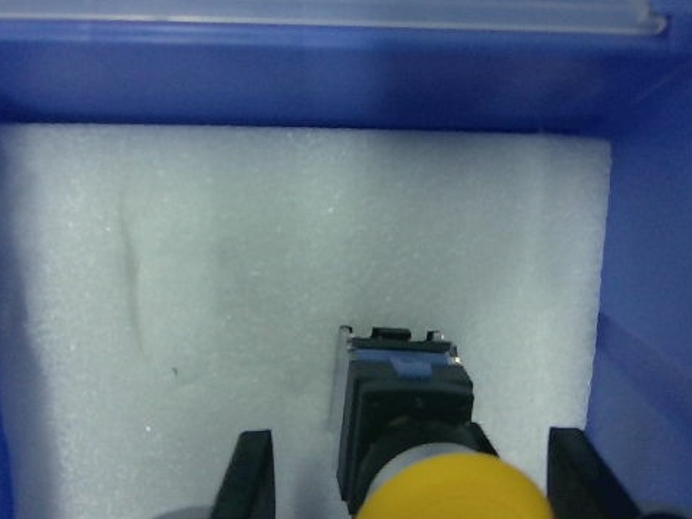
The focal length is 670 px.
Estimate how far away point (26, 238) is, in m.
0.18
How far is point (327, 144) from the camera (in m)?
0.18
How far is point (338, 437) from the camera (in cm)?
19.3
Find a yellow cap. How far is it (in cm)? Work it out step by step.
Location: (456, 509)
Endpoints: (361, 509), (549, 509)
Apparent size = 549 − 361 = 188 px
True size ≈ 3.4 cm
Depth = focal length × true size / apparent size = 670 × 3.4 / 188 = 12.1 cm
